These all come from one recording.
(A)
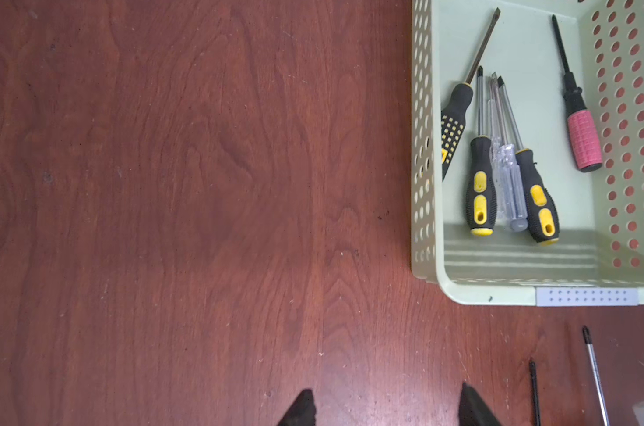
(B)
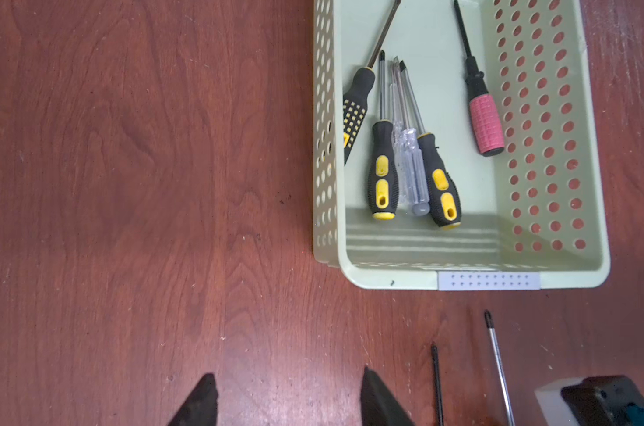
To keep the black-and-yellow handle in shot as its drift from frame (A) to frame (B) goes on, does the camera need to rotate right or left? left
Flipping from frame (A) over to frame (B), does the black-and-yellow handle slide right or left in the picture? left
